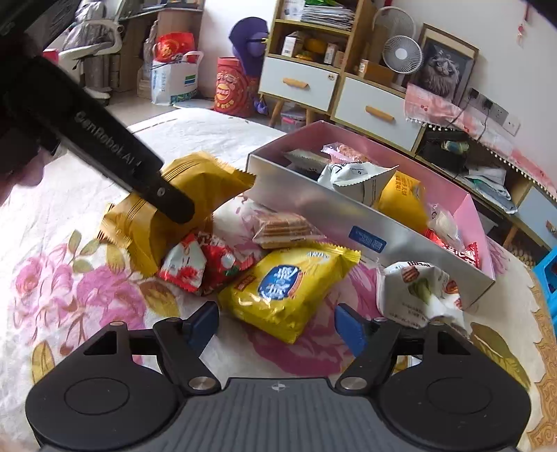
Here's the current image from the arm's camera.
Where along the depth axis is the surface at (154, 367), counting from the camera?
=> About 12.6cm.
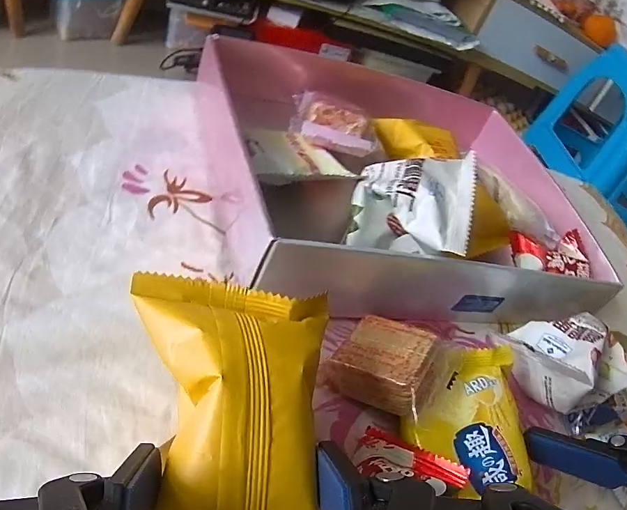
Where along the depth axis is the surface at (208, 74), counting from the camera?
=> About 30.7cm.
